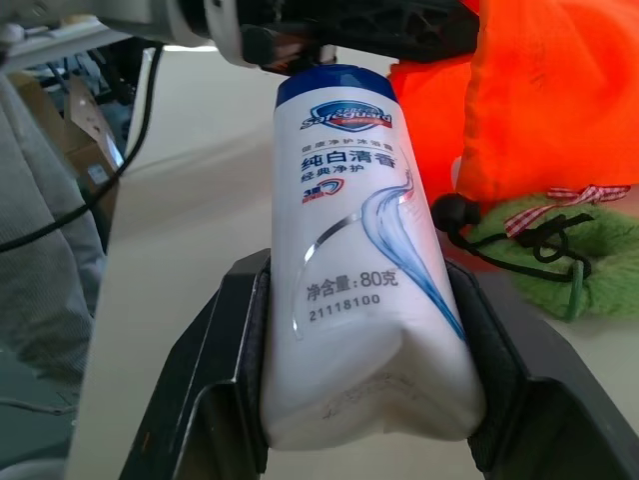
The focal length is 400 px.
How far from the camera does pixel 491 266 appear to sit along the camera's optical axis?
0.154 m

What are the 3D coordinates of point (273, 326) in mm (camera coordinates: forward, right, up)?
(70, -7, -15)

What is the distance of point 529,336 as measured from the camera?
0.061 m

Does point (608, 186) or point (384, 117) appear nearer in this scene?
point (384, 117)

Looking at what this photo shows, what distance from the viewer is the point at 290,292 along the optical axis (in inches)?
2.77

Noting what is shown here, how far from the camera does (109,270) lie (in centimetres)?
21.7

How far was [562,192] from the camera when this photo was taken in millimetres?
161

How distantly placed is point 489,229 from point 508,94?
0.051 meters

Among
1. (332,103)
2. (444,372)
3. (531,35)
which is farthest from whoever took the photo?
(531,35)

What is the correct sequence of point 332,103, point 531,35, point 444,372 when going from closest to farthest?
point 444,372, point 332,103, point 531,35

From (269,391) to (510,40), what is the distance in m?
0.138

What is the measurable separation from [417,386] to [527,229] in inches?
4.43

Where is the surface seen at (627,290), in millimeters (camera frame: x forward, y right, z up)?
(135, 108, -17)

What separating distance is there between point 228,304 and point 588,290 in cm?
13.1

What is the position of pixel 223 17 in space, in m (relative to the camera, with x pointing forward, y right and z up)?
(0.147, -0.034, 0.083)

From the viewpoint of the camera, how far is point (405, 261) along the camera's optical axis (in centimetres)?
6.9

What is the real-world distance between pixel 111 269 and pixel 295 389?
0.626 ft

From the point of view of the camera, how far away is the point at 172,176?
28.5cm

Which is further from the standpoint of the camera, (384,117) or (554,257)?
(554,257)

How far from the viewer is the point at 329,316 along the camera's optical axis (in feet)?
0.208

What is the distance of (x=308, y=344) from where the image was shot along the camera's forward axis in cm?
6.3

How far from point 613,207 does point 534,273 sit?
0.060 m

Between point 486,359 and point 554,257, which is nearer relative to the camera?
point 486,359
